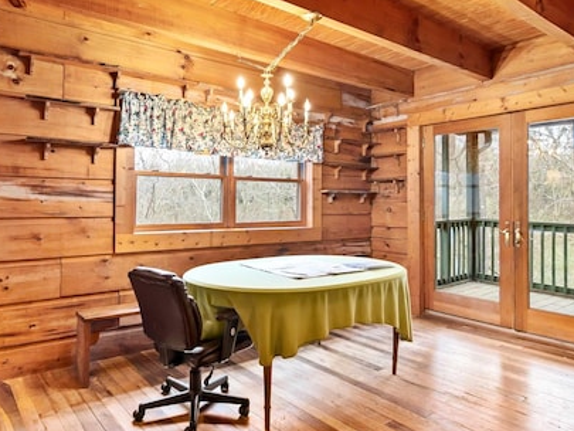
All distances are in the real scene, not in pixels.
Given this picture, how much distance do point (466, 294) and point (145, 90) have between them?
3.70m

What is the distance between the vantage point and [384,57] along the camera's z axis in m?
4.19

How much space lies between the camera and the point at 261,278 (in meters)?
2.57

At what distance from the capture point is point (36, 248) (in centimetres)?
293

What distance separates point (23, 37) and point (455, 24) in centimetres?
333

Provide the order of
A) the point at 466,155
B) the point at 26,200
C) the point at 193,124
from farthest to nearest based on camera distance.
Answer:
1. the point at 466,155
2. the point at 193,124
3. the point at 26,200

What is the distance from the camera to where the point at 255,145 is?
2568mm

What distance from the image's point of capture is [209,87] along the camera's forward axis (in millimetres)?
3741

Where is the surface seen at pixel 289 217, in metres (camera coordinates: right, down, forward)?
(0.01, 0.02, 4.58)

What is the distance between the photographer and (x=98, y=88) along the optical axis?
125 inches

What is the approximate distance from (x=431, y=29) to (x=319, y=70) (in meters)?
0.95

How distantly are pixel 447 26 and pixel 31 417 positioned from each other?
4.07 meters

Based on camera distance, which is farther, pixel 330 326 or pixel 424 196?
pixel 424 196

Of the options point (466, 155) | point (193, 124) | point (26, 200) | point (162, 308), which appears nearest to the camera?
point (162, 308)

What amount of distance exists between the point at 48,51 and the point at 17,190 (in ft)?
3.41

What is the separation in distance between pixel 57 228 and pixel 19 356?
36.5 inches

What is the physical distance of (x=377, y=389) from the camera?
2.94 meters

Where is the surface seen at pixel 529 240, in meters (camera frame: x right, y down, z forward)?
(2.18, 0.22, 4.04)

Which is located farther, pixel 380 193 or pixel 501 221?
pixel 380 193

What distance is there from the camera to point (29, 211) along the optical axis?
289 cm

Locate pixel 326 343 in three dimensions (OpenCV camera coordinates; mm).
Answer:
(334, 1125, 3814)

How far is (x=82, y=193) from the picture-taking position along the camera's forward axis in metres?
3.13

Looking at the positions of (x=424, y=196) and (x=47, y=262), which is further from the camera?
(x=424, y=196)
